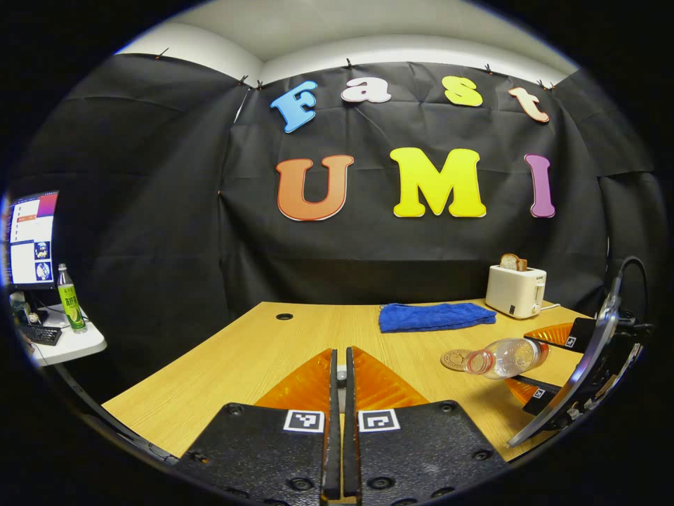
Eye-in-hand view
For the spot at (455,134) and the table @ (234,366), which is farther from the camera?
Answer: spot at (455,134)
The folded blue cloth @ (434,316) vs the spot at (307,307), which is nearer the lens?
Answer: folded blue cloth @ (434,316)
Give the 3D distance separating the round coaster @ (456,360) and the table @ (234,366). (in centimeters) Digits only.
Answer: 44.1
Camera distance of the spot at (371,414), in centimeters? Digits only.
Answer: 6.4
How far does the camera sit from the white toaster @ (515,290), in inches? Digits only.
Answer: 19.4
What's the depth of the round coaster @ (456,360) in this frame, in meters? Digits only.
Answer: 0.357
